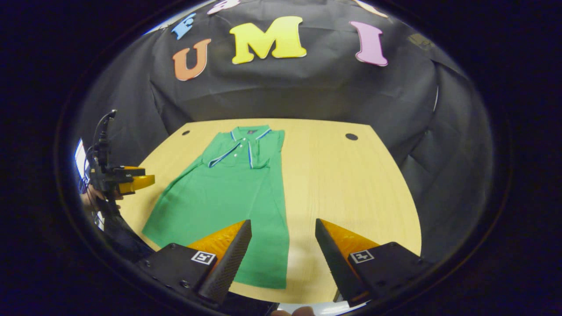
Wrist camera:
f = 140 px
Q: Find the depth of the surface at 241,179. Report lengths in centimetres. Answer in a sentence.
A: In this image, the depth of the surface at 241,179 is roughly 37.2 cm.
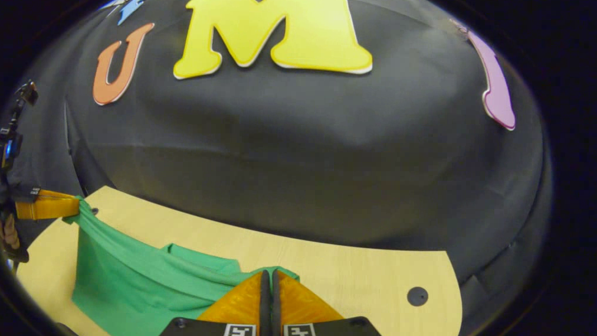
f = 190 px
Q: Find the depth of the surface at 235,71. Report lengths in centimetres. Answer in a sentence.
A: In this image, the depth of the surface at 235,71 is roughly 26.5 cm.
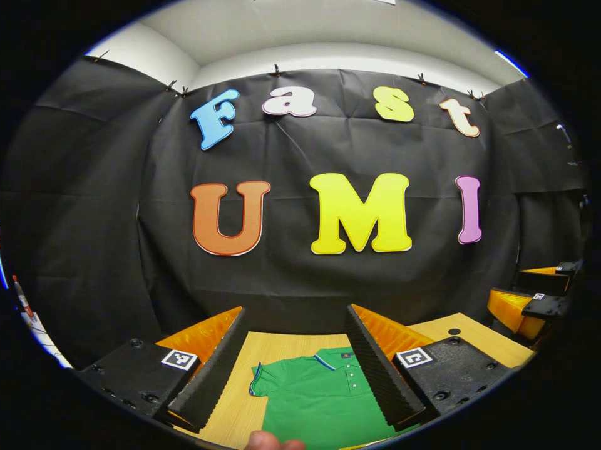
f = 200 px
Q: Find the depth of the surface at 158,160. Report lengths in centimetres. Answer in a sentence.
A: In this image, the depth of the surface at 158,160 is roughly 64.0 cm.
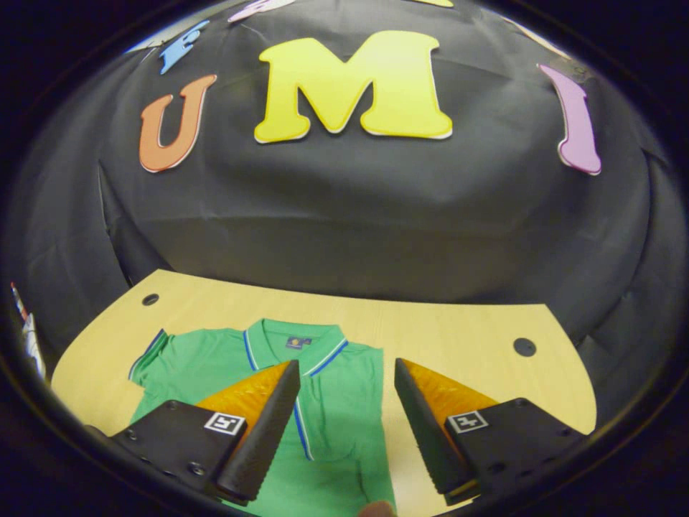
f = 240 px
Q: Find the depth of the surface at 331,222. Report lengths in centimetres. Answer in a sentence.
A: In this image, the depth of the surface at 331,222 is roughly 41.3 cm.
